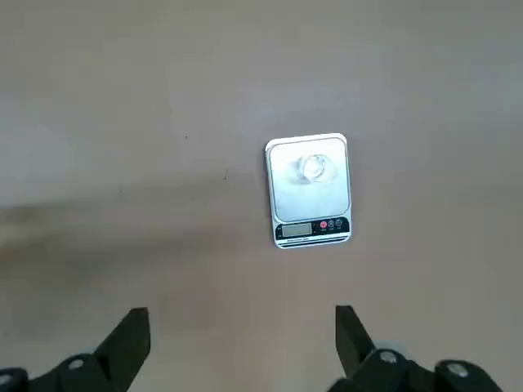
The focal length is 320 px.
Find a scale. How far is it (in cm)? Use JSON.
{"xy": [307, 167], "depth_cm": 55.4}
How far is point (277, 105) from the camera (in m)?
0.569
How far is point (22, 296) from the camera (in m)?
0.595
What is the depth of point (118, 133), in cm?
56.0
